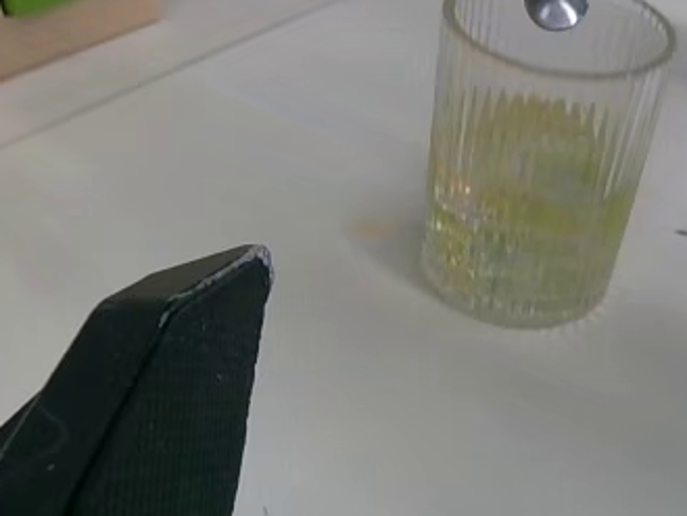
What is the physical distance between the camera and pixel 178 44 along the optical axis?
39.7cm

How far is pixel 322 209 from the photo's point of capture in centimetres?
31.0

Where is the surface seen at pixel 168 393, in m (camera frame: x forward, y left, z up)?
(0.075, 0.015, -0.012)

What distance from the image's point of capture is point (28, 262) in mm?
295

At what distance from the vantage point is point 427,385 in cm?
25.2

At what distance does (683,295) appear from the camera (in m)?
0.275

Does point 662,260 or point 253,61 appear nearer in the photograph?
point 662,260

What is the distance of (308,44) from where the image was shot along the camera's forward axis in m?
0.403

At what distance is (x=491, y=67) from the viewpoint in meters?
0.212

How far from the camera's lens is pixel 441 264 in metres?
0.262

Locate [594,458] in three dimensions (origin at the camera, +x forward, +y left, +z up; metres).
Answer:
(0.230, -0.070, -0.057)

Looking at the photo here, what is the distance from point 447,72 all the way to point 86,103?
0.627 feet

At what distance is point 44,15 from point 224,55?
77 mm

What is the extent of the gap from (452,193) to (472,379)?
5.8cm

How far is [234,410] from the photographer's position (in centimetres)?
9.2

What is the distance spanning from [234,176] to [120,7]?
4.78 inches

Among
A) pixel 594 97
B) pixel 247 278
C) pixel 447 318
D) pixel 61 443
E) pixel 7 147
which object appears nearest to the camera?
pixel 61 443

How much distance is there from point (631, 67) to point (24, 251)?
210 millimetres

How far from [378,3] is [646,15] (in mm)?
226

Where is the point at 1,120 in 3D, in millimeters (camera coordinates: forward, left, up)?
(353, 137, 57)

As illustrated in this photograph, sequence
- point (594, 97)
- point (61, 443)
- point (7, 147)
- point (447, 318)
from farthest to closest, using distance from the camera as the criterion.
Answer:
point (7, 147) > point (447, 318) > point (594, 97) > point (61, 443)

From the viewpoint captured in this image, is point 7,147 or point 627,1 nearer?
point 627,1

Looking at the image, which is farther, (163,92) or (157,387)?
(163,92)
